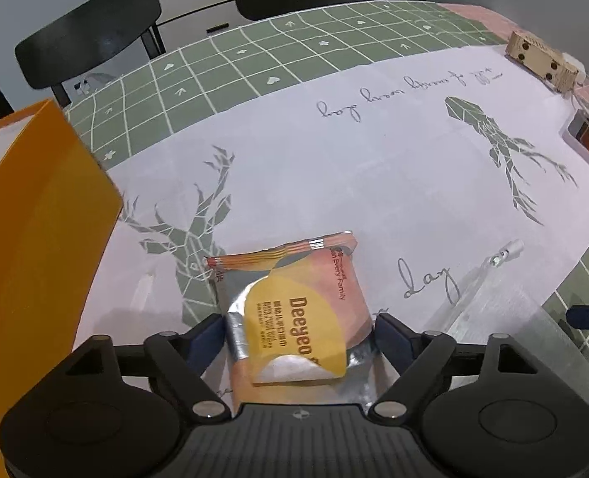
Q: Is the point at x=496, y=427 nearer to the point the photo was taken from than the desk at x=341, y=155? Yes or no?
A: yes
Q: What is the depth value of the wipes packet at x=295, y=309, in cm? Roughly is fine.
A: 14 cm
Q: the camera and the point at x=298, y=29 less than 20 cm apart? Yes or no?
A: no
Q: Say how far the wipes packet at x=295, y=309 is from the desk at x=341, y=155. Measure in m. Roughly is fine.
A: 0.15 m
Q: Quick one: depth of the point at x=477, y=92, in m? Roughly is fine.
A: 0.28 m
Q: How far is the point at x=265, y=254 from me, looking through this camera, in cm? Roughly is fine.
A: 16 cm
